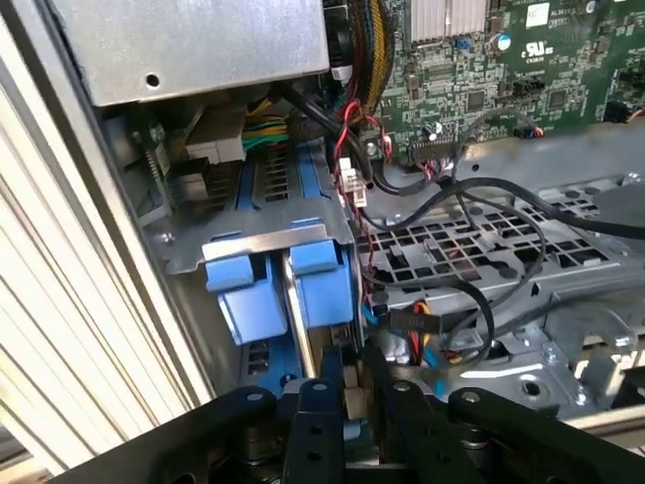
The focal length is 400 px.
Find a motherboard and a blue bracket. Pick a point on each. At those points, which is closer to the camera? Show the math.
Motherboard: at (560, 61), depth ≈ 25.5 cm
Blue bracket: at (324, 276), depth ≈ 15.2 cm
Comparison: 15.2 < 25.5
Closer: blue bracket
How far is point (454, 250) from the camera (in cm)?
28.0
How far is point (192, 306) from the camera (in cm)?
16.1
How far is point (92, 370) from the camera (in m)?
0.385
